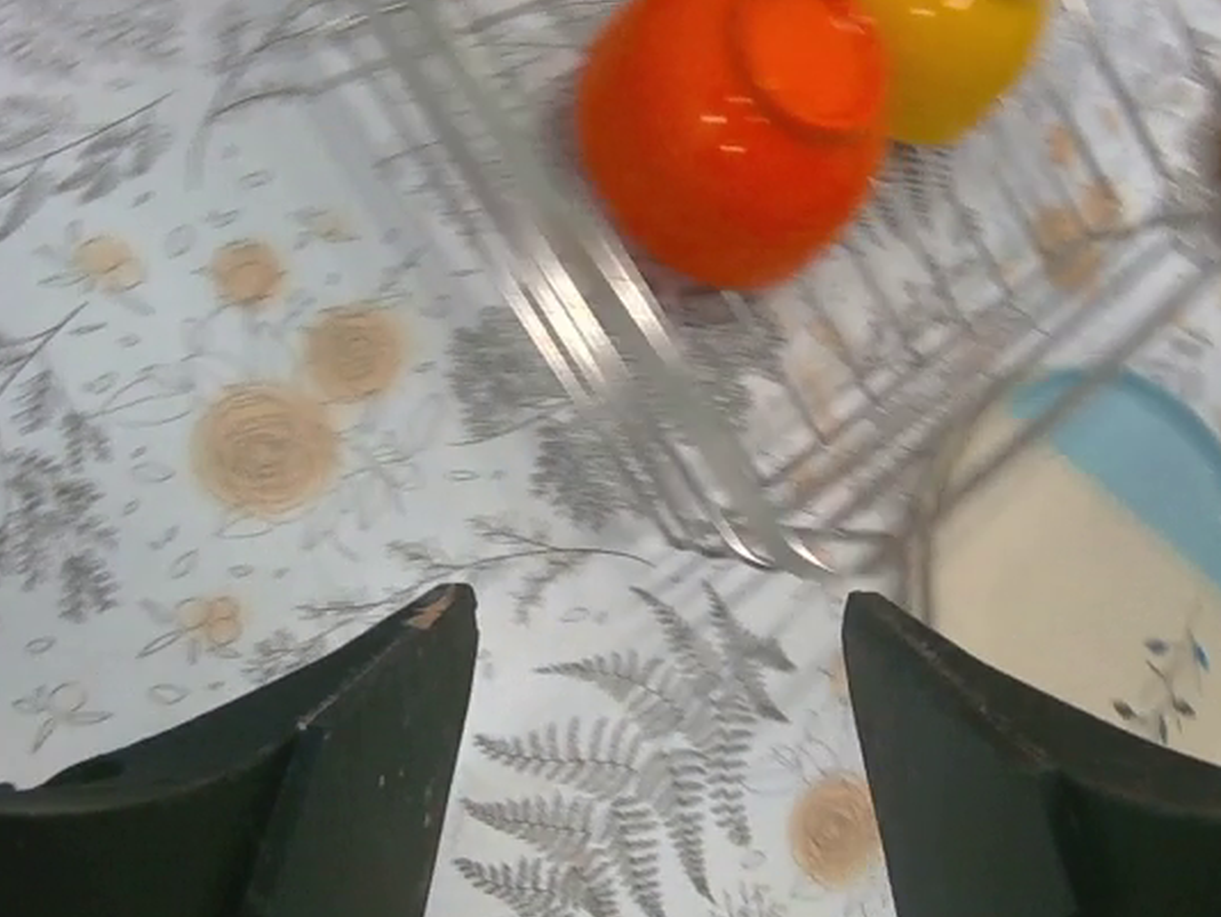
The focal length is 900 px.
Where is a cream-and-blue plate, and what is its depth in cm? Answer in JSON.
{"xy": [1103, 572], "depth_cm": 38.7}
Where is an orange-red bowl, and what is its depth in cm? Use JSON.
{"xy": [732, 92], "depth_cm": 26.0}
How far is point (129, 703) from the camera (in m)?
0.245
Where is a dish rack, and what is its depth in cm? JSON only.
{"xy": [1041, 241], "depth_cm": 42.2}
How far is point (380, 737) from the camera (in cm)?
10.2
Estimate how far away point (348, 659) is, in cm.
10.7
